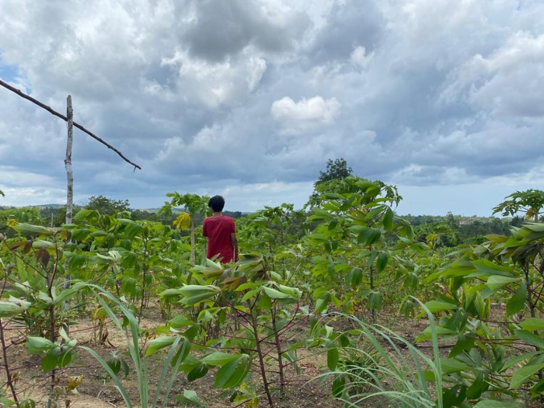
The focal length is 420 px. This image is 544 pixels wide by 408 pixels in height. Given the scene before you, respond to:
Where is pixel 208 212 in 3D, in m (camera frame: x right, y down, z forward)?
(-0.86, 0.12, 5.71)

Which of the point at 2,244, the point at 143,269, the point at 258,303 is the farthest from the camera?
the point at 143,269

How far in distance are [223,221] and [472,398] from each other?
3544 mm

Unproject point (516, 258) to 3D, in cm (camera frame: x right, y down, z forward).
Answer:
(79, 18, 134)

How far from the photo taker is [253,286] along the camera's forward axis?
147cm

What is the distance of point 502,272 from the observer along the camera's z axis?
3.97 feet

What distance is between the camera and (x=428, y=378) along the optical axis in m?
1.38

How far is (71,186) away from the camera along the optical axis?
3149 millimetres

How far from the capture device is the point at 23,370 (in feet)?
10.8

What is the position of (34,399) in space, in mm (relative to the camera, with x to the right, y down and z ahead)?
(-1508, 1242, 2722)

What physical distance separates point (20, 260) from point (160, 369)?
1.67 meters

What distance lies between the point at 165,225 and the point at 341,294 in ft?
6.54

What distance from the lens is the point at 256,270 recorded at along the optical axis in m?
1.55

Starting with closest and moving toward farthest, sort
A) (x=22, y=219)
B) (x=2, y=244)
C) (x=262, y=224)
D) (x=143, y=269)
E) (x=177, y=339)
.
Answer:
1. (x=177, y=339)
2. (x=2, y=244)
3. (x=143, y=269)
4. (x=262, y=224)
5. (x=22, y=219)

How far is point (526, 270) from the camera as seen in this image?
133 cm

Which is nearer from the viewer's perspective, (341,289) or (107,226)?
(107,226)

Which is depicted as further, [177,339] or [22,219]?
[22,219]

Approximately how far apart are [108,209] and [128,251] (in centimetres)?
3278

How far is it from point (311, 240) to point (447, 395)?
1970mm

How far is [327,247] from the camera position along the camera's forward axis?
3.03 metres

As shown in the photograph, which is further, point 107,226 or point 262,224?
point 262,224

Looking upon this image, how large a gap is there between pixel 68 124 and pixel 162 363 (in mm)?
2042

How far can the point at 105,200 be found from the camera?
3807 cm
